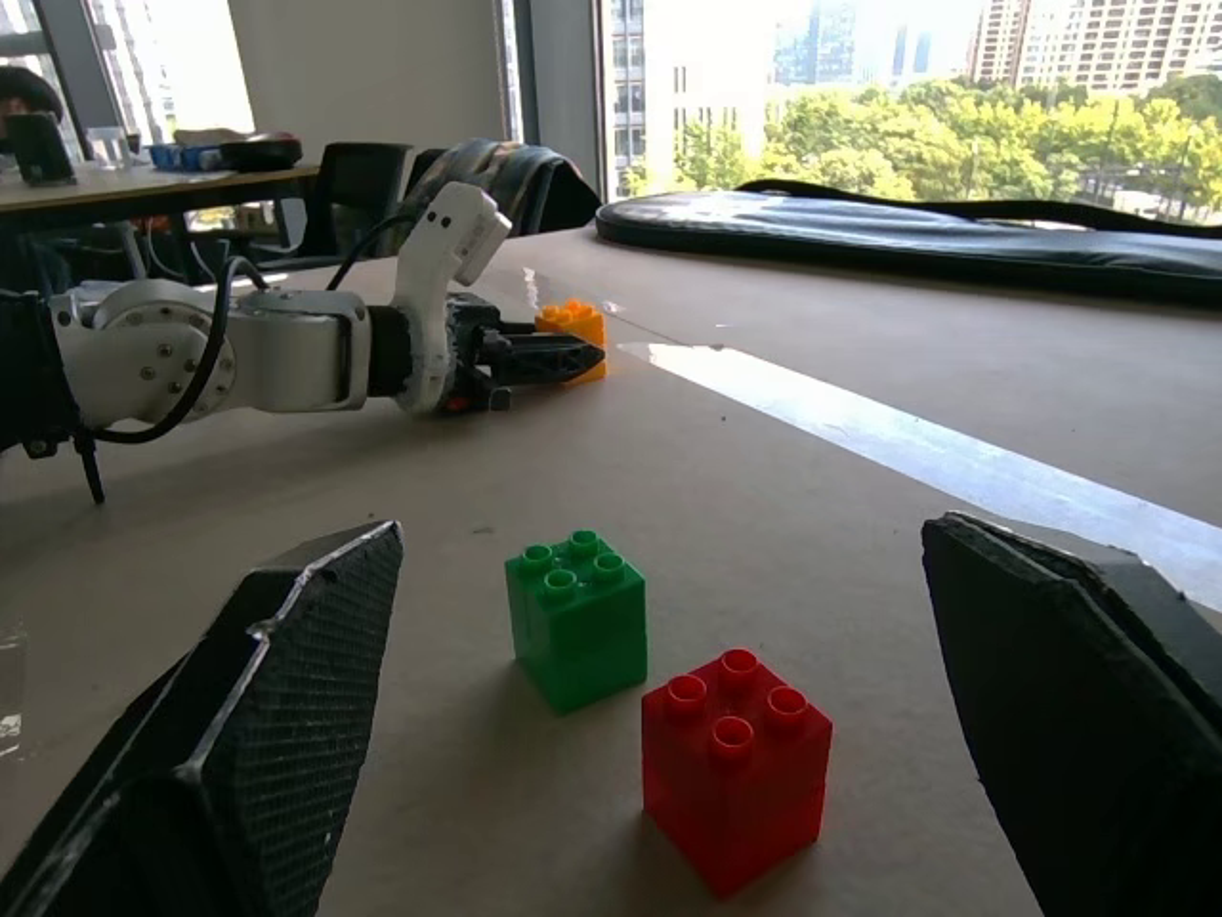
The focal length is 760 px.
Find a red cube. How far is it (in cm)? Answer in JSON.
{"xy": [736, 746], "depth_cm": 15.6}
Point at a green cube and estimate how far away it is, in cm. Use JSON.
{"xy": [575, 593], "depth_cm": 21.4}
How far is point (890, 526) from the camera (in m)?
0.298
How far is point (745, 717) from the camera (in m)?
0.169
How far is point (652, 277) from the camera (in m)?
0.676
